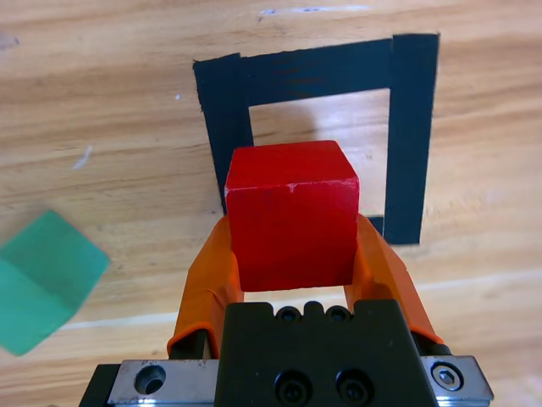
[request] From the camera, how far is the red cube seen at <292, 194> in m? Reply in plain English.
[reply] The red cube seen at <292, 194> is at a depth of 0.102 meters.
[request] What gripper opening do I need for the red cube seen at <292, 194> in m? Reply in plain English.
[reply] Measured across, the red cube seen at <292, 194> comes to 0.040 meters.
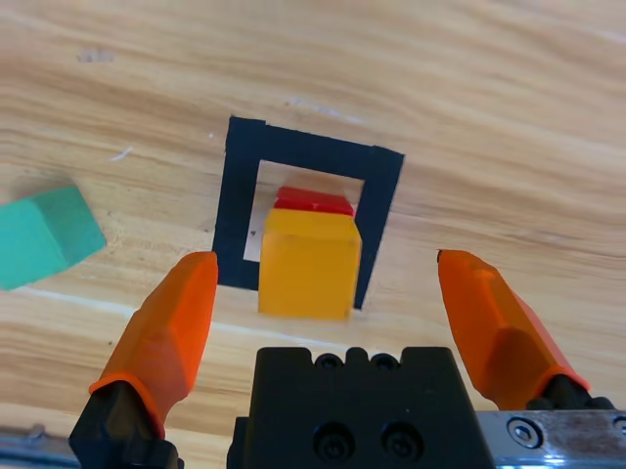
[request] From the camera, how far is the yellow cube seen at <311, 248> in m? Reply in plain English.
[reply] The yellow cube seen at <311, 248> is at a depth of 0.155 meters.
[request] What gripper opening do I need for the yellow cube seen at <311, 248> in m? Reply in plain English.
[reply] Measured across, the yellow cube seen at <311, 248> comes to 0.040 meters.
